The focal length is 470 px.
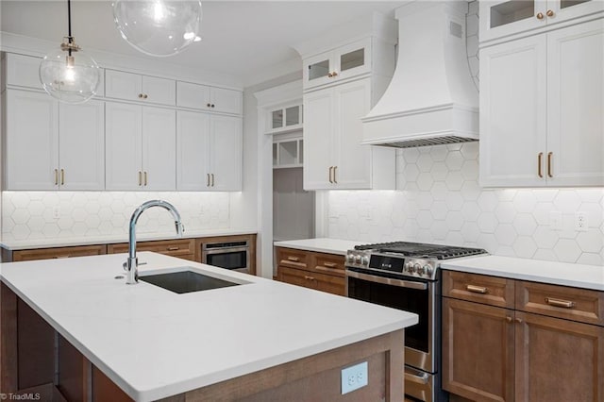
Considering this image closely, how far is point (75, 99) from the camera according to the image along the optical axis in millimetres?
2738

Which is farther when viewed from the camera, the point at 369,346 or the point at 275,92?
the point at 275,92

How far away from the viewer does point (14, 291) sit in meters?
2.21

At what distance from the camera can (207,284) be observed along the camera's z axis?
8.71ft

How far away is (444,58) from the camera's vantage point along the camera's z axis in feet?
11.0

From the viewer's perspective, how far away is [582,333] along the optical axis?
2.34 m

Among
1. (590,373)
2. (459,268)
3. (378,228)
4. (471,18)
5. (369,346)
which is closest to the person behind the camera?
(369,346)

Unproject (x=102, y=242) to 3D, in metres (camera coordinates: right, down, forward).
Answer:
(-1.87, 0.38, 4.39)

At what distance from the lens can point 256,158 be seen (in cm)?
564

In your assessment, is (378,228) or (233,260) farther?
(233,260)

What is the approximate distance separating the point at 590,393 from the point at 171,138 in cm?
447

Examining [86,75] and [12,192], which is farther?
[12,192]

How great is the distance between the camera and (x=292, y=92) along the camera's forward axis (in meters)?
5.07

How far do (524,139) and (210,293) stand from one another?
2.11m

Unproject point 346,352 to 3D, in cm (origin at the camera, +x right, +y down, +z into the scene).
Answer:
(14, 47, 147)

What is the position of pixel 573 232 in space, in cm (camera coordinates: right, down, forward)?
(170, 20, 294)

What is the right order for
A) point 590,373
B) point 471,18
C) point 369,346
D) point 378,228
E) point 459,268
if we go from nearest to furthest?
point 369,346
point 590,373
point 459,268
point 471,18
point 378,228

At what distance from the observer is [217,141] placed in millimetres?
5664

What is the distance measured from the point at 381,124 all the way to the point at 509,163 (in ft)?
3.23

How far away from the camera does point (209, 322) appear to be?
1.57 metres

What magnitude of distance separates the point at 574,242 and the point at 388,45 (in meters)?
2.12

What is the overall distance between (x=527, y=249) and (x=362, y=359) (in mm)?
2102

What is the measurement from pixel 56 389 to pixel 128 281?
1241 millimetres
